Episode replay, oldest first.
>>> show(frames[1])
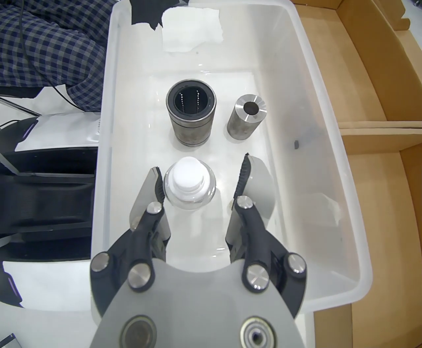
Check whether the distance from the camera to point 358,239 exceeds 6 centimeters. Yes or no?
Yes
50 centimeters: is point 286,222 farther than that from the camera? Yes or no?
No
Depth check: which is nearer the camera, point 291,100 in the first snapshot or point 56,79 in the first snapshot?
point 291,100 in the first snapshot
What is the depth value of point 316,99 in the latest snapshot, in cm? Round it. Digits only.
13
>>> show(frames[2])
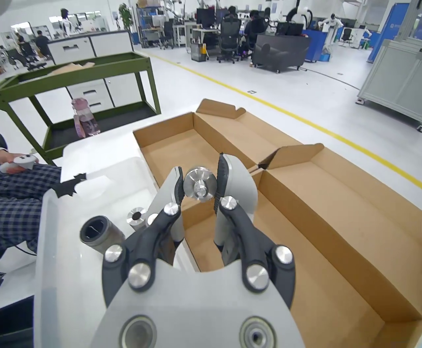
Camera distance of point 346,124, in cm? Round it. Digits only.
178
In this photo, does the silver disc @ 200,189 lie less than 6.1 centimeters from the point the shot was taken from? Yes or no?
No
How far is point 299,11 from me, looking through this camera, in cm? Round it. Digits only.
278
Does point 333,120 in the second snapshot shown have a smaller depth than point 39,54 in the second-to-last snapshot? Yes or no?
No
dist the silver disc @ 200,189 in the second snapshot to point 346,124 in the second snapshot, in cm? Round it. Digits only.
246
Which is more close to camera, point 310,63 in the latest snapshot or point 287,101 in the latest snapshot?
point 287,101 in the latest snapshot
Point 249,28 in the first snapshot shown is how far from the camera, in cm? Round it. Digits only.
19
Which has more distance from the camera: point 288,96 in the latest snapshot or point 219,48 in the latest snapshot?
point 219,48 in the latest snapshot
